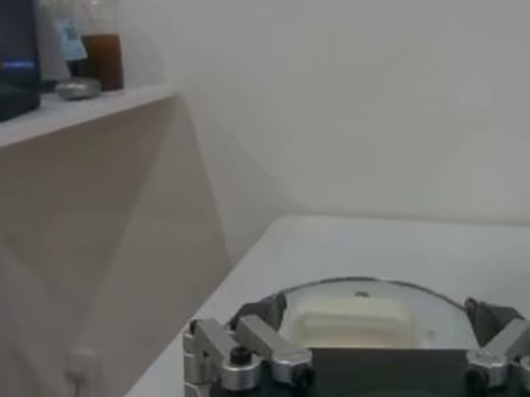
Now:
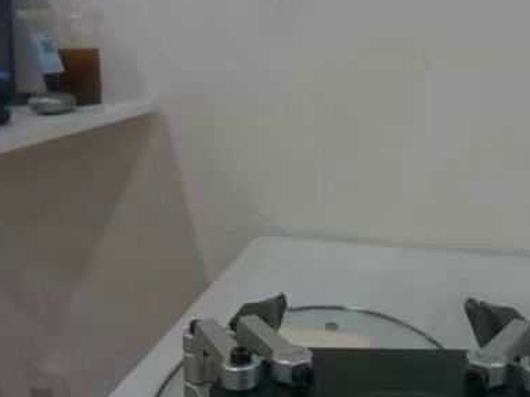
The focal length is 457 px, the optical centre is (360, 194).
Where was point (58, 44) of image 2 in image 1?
[81, 31]
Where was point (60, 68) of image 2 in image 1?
[83, 54]
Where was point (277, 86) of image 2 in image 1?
[296, 65]
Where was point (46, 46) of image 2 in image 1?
[69, 33]
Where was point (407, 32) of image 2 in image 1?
[424, 5]
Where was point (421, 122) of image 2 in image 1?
[440, 95]
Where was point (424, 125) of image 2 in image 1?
[443, 98]
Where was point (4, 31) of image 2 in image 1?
[27, 20]
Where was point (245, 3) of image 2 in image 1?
out of view
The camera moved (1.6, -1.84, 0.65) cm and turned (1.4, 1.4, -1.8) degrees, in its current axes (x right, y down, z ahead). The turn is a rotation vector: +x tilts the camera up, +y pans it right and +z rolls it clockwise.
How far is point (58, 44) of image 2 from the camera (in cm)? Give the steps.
Same point in image 1: (81, 31)
Lens distortion: small
Without the rotation = (81, 31) rotated by (-1.4, -1.4, 1.8) degrees = (73, 32)
Disparity in x = 73 − 58 = 15 px
Pixels from centre = 73 − 360 = -287 px
Depth = (focal length × move right − pixels from centre × move ahead) / disparity = (457 × 1.6 − (-287) × 0.65) / 15 = (731.2 − (-186.55)) / 15 = 917.75 / 15 = 61.2 cm
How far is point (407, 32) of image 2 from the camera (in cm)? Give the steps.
Same point in image 1: (424, 5)
Lens distortion: small
Without the rotation = (424, 5) rotated by (-1.4, -1.4, 1.8) degrees = (418, 20)
Disparity in y = 20 − 32 = -12 px
Pixels from centre = 20 − 194 = -174 px
Depth = (focal length × move down − pixels from centre × move ahead) / disparity = (457 × (-1.84) − (-174) × 0.65) / (-12) = (-840.88 − (-113.1)) / (-12) = -727.78 / (-12) = 60.6 cm
